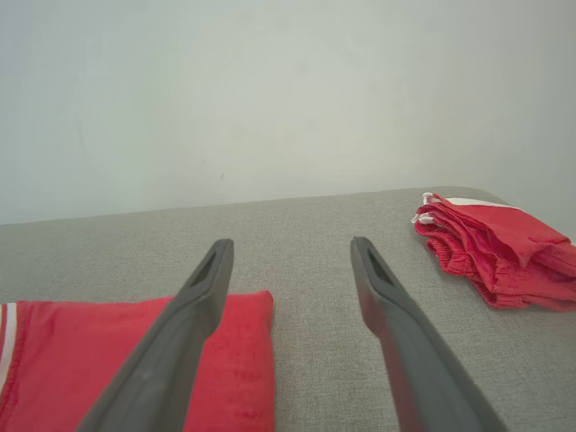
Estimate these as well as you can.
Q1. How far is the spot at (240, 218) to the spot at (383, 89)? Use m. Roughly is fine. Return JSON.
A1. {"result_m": 0.37}

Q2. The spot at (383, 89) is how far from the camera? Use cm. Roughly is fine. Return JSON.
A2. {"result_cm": 57}

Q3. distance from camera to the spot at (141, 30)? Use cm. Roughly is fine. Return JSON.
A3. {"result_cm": 55}

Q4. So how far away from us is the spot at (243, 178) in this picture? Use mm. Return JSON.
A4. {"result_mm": 653}

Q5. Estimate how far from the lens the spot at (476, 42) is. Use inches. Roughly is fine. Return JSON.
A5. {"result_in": 21}

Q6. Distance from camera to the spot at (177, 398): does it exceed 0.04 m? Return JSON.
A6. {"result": true}

